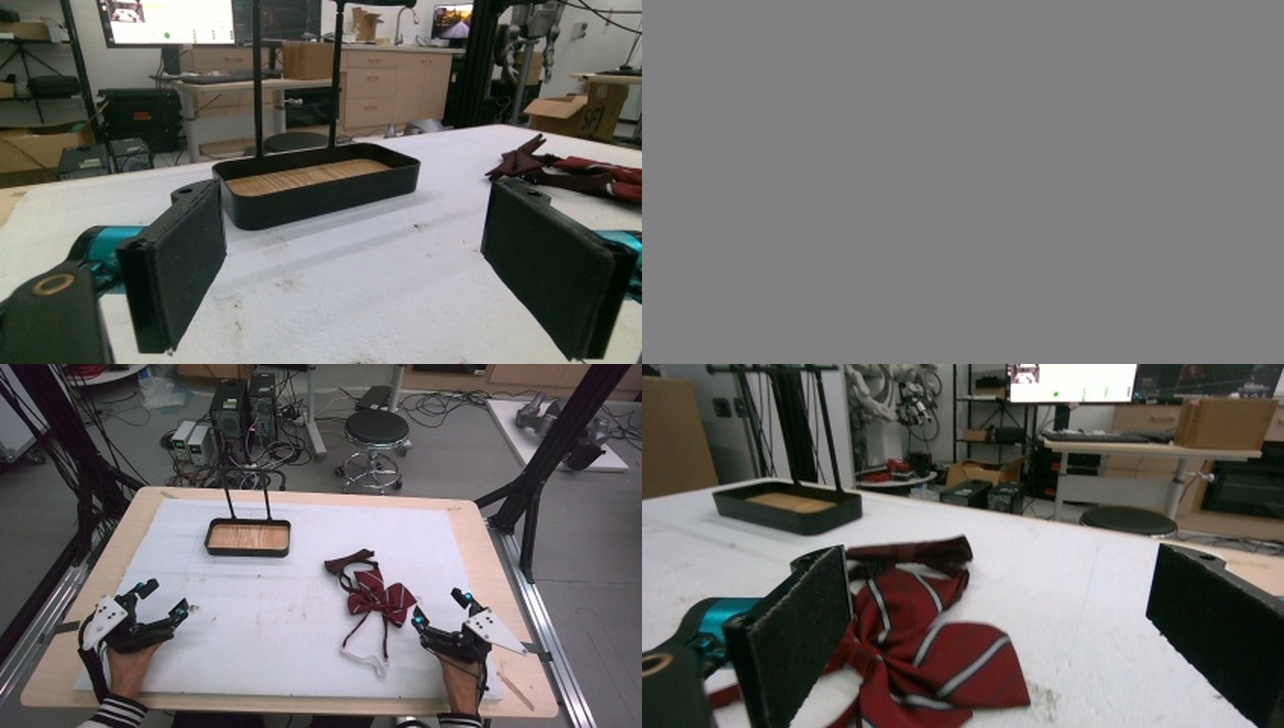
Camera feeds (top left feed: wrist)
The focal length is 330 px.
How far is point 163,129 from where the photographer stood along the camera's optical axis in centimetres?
253.8

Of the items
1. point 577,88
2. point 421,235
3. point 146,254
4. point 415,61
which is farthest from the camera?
point 577,88

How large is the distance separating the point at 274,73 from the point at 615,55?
4.04 metres

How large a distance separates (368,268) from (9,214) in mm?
333

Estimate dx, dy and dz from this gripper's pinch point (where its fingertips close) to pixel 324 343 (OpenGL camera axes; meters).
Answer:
(-0.008, -0.074, -0.052)

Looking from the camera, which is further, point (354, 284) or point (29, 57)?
point (29, 57)

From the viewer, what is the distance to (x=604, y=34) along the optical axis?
3610mm

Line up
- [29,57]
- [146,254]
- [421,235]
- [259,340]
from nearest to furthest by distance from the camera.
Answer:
1. [146,254]
2. [259,340]
3. [421,235]
4. [29,57]

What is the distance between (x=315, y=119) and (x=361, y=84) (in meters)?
0.53

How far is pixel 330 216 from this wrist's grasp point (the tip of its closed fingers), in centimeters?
18.1

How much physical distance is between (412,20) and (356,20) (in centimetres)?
73.8

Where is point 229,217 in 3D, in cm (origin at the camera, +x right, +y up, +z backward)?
(-7.9, -3.1, -28.3)

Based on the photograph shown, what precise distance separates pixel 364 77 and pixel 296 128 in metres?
0.79

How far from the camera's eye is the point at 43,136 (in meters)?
1.89

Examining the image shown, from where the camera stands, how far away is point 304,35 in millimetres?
1924

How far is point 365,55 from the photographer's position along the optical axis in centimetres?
294.5

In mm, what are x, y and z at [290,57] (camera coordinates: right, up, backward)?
(-159, 634, -1670)

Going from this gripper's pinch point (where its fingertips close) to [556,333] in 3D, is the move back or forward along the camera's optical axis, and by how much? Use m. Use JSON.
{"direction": "back", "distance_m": 0.048}

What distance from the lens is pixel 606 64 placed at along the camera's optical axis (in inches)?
144.08

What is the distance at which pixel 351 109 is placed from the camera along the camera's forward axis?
307.0 centimetres

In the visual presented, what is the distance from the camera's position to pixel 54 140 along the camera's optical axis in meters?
1.90

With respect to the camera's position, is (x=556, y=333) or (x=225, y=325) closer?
(x=556, y=333)

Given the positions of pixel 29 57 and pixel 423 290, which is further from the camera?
pixel 29 57

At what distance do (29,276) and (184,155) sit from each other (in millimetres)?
2482

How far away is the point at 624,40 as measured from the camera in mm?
3552

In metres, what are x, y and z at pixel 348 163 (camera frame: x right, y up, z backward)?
(0.034, 0.023, -0.403)

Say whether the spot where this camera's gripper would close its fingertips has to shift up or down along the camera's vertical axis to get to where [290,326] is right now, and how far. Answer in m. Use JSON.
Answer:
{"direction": "down", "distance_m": 0.070}
